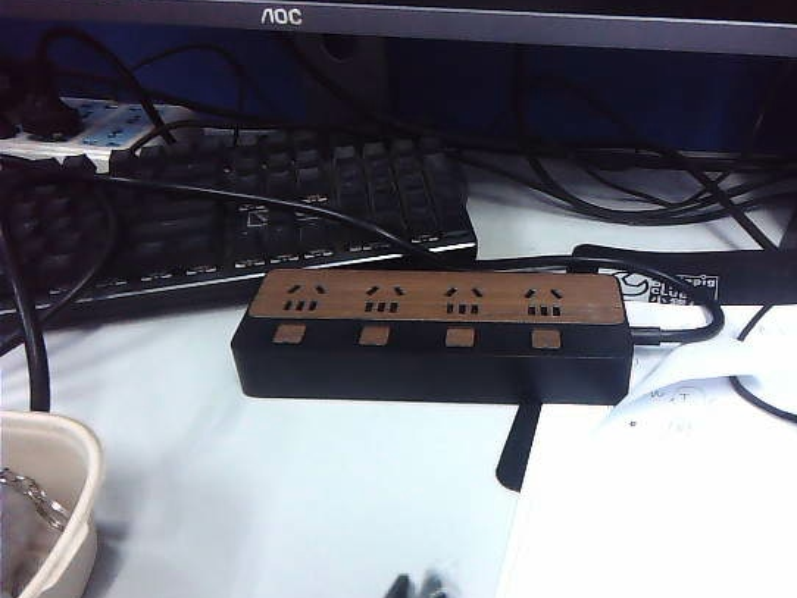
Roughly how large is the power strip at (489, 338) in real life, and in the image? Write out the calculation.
Actual size ~ 19.3 cm
Edge pixels: (237, 331), (631, 342)
Size in the image = sqrt((631 - 237)**2 + (342 - 331)**2) = 394 px
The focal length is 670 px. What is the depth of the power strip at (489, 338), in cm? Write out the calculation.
Distance from the camera = focal length * actual size / size in the image = 670 * 19.3 / 394 = 32.8 cm
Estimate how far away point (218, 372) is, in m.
0.351
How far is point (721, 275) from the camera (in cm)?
41.1
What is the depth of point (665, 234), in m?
0.462
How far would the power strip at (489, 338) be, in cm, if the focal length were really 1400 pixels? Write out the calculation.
Distance from the camera = focal length * actual size / size in the image = 1400 * 19.3 / 394 = 68.6 cm
